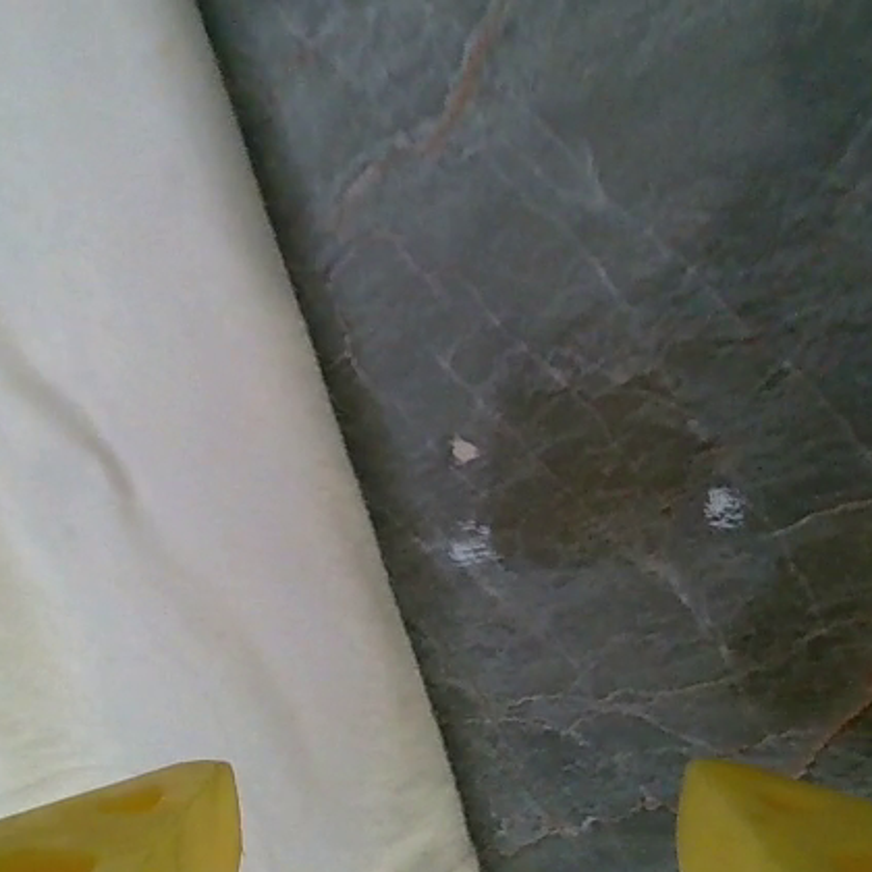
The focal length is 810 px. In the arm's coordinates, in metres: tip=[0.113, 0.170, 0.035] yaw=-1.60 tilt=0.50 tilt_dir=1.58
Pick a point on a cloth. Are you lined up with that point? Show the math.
Cloth: pixel (84, 565)
Where the gripper would land: (542, 674)
Offset right in the picture ≈ -0.082 m
Offset up in the picture ≈ -0.002 m
Picture right, in the arm's axes = (cos(yaw), sin(yaw)) = (cos(-1.60), sin(-1.60)) = (-0.029, -1.000)
Picture up, in the arm's axes = (-sin(yaw), cos(yaw)) = (1.000, -0.029)
Move = offset right × picture right + offset up × picture up = -0.082 × (-0.029, -1.000) + (-0.002) × (1.000, -0.029) = (0.000, 0.082) m
Goal = tip + move = (0.113, 0.170) + (0.000, 0.082) = (0.113, 0.252) m
Length of the move = √(0.000² + 0.082²) = 0.082 m
Lined up (within 0.02 m)? 0.082 ≥ 0.02, so no
